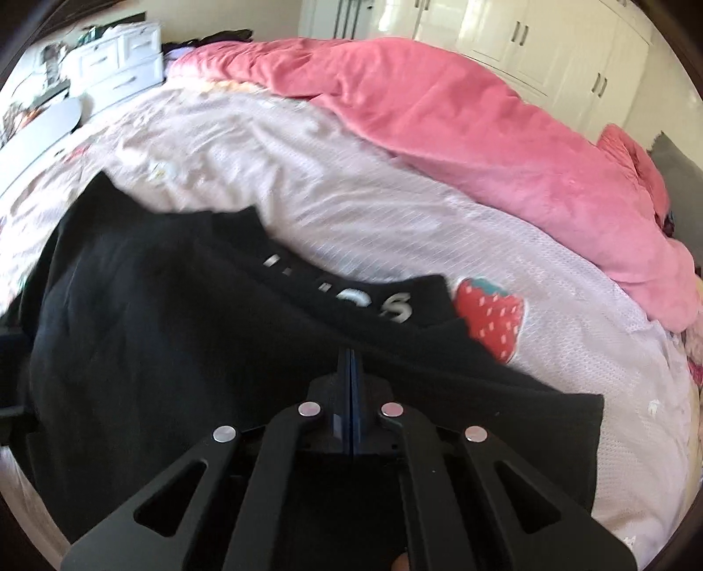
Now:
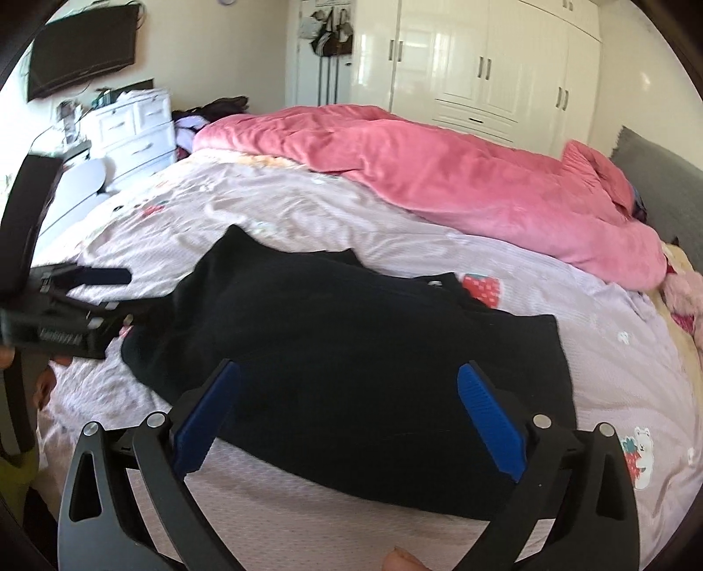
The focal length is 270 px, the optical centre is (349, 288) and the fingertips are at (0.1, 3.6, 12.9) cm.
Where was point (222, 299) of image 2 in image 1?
[49, 301]
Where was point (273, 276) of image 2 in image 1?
[113, 264]
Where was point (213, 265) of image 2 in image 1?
[59, 238]
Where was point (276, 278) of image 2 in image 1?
[113, 270]
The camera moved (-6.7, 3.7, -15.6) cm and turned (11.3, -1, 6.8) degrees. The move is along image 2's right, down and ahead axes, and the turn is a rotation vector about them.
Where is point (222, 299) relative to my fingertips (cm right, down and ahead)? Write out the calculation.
Same point in image 1: (49, 301)
Lens distortion: too large to triangulate
Estimated depth ≈ 25.0 cm
Right of the camera ≈ -12.8 cm
Down from the camera ≈ 1.1 cm
Offset = (right, down, depth) - fingertips = (-12.8, 1.1, 25.0) - (0.1, 3.6, 12.9) = (-12.9, -2.5, 12.1) cm
Between the fingers? no
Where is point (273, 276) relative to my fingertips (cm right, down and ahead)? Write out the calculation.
Same point in image 1: (113, 264)
Lens distortion: too large to triangulate
Estimated depth ≈ 27.9 cm
Right of the camera ≈ -8.0 cm
Down from the camera ≈ -1.4 cm
Offset = (right, down, depth) - fingertips = (-8.0, -1.4, 27.9) - (0.1, 3.6, 12.9) = (-8.1, -5.0, 15.0) cm
Between the fingers? no
